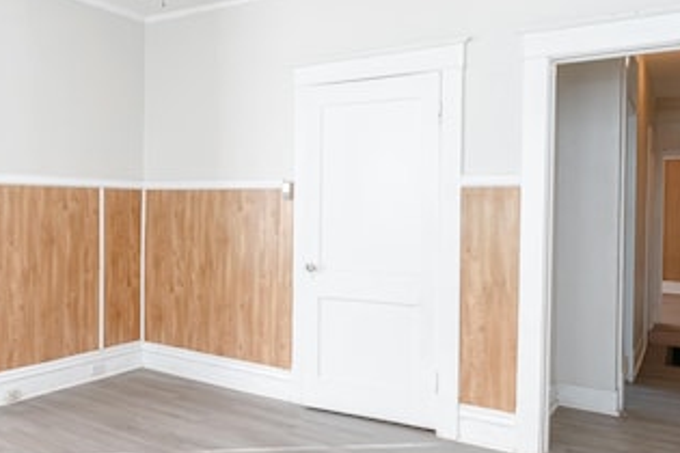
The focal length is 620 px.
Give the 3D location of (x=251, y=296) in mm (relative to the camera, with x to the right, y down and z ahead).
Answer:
(-651, 495, 4363)

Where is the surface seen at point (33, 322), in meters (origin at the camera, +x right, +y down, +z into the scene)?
(-2.06, 0.65, 3.86)

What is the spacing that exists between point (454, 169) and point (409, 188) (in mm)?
296

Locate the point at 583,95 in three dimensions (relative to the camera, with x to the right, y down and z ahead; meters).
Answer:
(1.54, -0.87, 4.49)

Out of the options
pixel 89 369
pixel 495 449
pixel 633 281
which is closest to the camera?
pixel 495 449

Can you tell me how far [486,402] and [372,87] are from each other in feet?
6.32

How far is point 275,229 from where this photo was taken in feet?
14.0

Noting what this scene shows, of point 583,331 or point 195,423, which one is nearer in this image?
point 195,423

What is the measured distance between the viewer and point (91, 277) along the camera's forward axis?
429 cm

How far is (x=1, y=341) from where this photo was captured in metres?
3.64

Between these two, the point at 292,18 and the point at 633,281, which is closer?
the point at 292,18

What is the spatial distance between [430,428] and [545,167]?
62.8 inches

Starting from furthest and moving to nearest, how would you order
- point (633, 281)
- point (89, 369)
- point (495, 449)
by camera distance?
1. point (633, 281)
2. point (89, 369)
3. point (495, 449)

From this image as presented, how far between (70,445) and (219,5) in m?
3.12

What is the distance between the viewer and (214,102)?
4449 millimetres

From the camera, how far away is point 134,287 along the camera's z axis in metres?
4.70

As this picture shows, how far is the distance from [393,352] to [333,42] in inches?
78.0

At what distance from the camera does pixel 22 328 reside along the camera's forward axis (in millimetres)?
3784

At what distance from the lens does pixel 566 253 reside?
4.57 m

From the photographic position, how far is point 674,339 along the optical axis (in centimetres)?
716

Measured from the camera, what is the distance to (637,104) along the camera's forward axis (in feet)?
17.7

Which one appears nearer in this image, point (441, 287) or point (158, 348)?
point (441, 287)

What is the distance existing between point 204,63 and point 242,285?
168 cm
